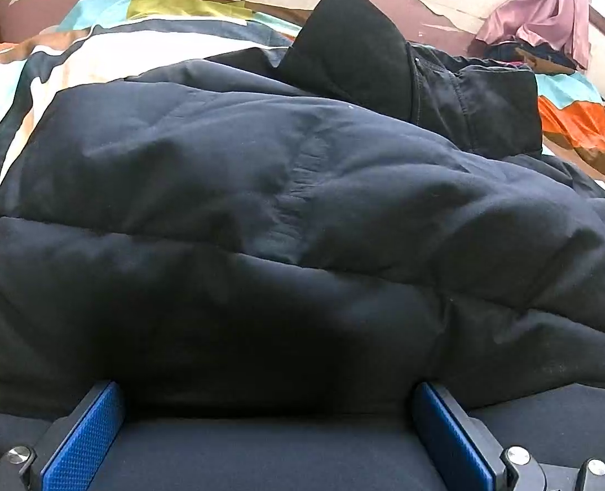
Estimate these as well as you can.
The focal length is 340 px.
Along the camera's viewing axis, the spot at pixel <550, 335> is 0.101 meters out.
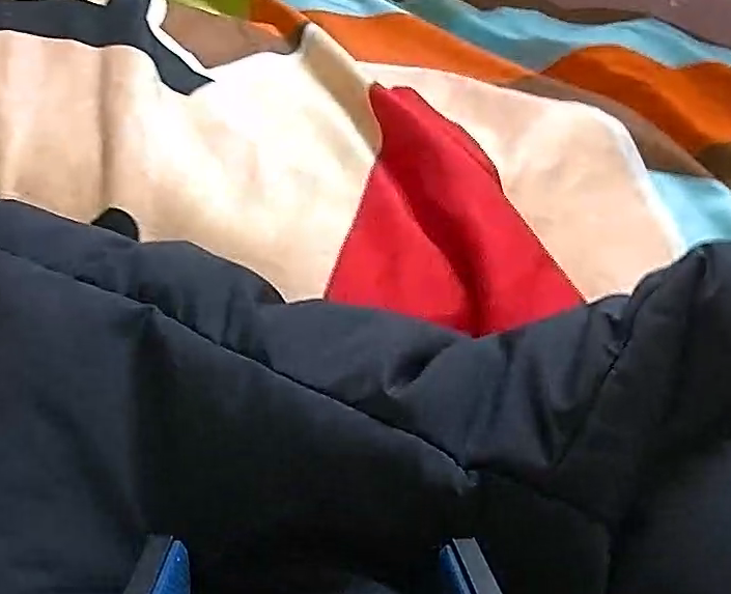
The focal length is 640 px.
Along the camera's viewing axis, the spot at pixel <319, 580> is 0.117 meters out.
